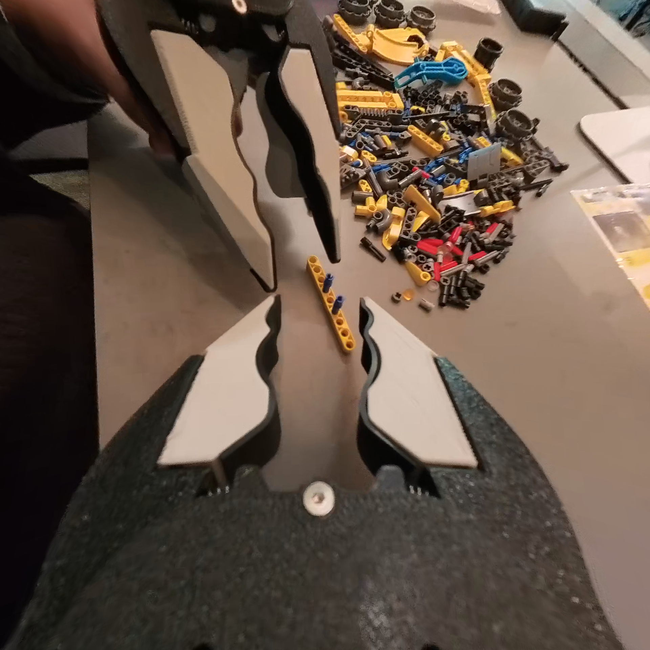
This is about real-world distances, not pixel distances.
**What's the distance between the spot at pixel column 282, row 394 and the spot at pixel column 589, row 438?**
0.20 m

**How far is the spot at pixel column 290, row 8 from where the picture was taken?**
0.13 m

**Checking: how far is the spot at pixel column 282, row 394 from my camera right now?**
0.16 m

**If I'm looking through this camera, how far away is the spot at pixel column 507, row 378?**
0.18 m

**Judging from the image, how far is the spot at pixel column 602, row 44 from the spot at pixel column 290, row 8?**
0.58 m

**what depth is the spot at pixel column 602, row 497 at**
0.16 m

